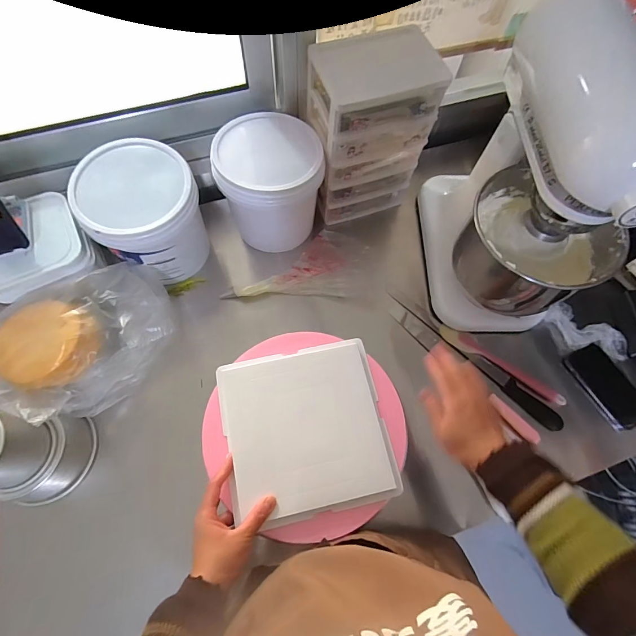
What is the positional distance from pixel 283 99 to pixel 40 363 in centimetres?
62.8

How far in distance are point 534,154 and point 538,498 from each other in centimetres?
43.8

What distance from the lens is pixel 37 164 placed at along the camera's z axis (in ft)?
2.150

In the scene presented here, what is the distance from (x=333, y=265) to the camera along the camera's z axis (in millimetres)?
760

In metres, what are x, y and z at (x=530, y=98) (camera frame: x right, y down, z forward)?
(0.303, -0.312, 0.511)

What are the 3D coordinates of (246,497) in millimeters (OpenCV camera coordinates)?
(-94, 237, 474)

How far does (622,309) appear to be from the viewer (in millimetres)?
715

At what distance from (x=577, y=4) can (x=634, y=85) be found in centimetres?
13.6

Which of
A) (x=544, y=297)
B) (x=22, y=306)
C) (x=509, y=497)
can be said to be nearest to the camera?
(x=509, y=497)

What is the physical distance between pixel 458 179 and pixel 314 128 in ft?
1.062

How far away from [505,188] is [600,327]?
0.329 m

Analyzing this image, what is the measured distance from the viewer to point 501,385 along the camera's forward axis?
67.4 centimetres

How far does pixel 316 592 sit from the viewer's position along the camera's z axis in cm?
30.1

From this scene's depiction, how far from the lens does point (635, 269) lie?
75.9 cm

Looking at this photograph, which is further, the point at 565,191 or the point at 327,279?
the point at 327,279

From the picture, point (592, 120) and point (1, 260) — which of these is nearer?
point (592, 120)

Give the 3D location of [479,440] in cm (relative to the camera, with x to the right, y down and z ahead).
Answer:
(19.4, 14.7, 43.2)

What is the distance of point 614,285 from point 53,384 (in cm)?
103.9

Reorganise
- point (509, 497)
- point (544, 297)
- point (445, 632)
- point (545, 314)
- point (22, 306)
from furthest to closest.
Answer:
point (545, 314) → point (544, 297) → point (22, 306) → point (509, 497) → point (445, 632)

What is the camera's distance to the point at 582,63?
435 mm

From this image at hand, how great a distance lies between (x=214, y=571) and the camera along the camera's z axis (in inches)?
16.14

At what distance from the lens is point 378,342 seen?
880 mm

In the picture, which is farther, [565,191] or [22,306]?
[22,306]
